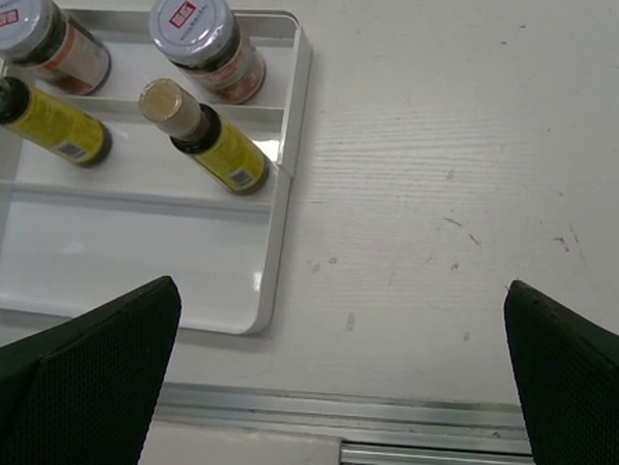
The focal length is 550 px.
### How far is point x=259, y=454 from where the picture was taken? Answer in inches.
17.2 in.

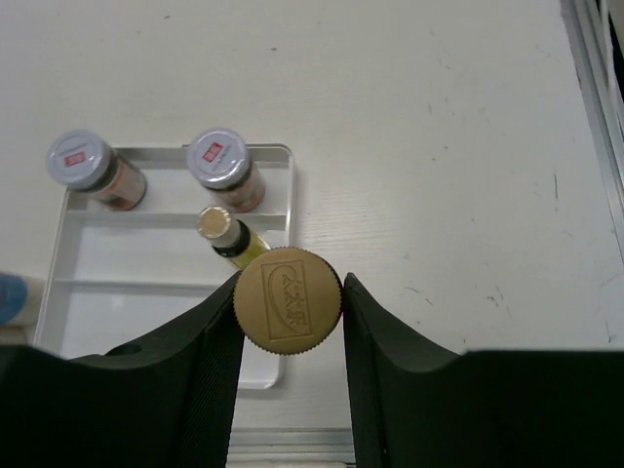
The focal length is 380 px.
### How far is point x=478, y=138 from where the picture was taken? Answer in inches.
18.4 in.

